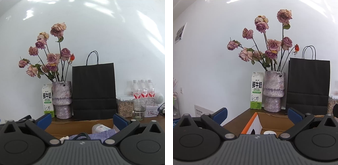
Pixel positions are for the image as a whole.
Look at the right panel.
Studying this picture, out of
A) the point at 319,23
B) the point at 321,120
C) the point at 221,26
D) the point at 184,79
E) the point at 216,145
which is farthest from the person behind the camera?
the point at 184,79

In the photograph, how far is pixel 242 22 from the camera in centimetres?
71.5

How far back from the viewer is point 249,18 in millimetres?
691

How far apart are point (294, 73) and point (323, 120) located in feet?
1.524

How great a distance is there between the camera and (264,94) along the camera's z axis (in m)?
0.551

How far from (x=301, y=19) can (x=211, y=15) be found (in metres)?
1.002

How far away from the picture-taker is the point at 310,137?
0.049 metres

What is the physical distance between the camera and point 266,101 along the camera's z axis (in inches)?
22.14

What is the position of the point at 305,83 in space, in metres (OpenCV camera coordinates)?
(0.277, 0.004, 0.476)

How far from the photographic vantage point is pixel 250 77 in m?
0.704

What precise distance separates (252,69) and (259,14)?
0.485 meters

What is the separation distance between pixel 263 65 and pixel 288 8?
560 mm

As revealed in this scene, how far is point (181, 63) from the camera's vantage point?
1085mm

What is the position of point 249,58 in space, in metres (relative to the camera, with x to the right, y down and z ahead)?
(-0.029, -0.126, 0.486)

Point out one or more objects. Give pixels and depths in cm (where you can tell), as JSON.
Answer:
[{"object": "white round lid", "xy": [269, 132]}, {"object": "milk carton", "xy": [257, 91], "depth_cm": 58.2}, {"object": "black paper bag", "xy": [308, 86], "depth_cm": 46.9}, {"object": "cardboard box", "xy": [271, 120], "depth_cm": 31.7}]

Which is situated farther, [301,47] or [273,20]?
[273,20]

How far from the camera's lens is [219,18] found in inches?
31.79

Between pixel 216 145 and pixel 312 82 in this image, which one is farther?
pixel 312 82
